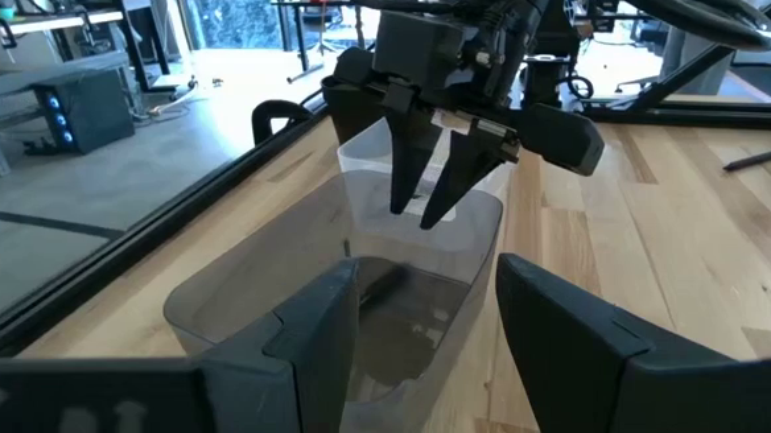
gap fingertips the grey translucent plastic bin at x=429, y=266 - 26.2 centimeters
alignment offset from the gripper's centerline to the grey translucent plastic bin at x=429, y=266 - 2.7 centimeters right, then 12.4 centimeters down
